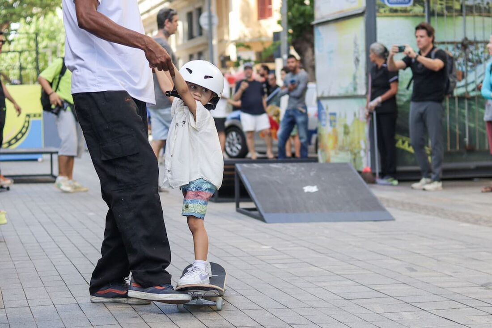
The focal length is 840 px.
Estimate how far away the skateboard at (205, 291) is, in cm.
441.0
